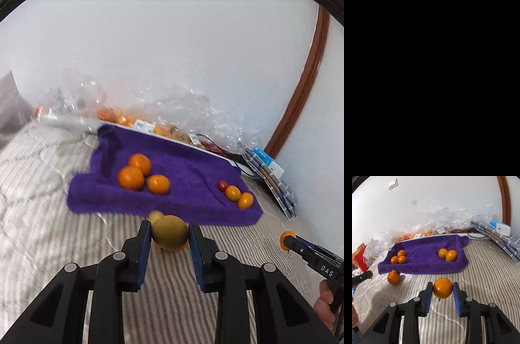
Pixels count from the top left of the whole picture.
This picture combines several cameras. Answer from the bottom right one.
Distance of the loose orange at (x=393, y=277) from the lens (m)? 0.220 meters
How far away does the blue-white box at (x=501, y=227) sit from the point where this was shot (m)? 0.269 meters
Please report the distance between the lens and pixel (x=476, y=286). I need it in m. 0.170 meters
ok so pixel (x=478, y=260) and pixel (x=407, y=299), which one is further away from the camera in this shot Pixel (x=478, y=260)
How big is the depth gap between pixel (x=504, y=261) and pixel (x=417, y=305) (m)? 0.133 meters
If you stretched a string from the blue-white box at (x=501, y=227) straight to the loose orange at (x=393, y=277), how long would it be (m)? 0.499 meters
